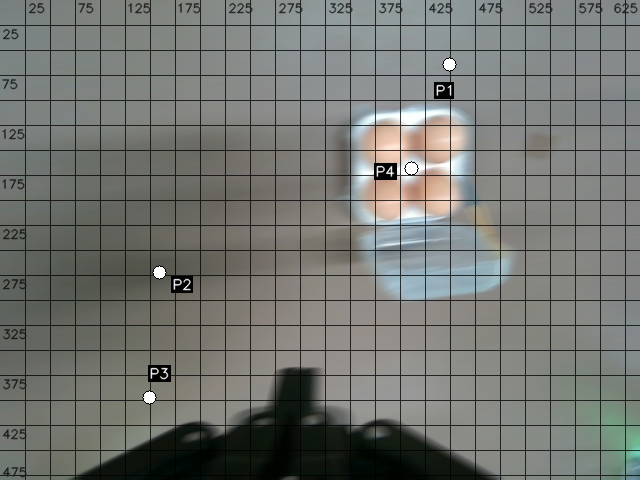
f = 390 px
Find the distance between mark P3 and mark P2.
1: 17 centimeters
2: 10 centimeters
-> 1: 17 centimeters
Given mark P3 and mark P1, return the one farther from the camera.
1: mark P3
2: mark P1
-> 1: mark P3
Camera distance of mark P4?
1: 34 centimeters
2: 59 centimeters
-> 1: 34 centimeters
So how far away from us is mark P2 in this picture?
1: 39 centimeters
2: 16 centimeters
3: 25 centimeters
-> 1: 39 centimeters
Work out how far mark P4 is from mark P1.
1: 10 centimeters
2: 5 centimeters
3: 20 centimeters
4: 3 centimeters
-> 1: 10 centimeters
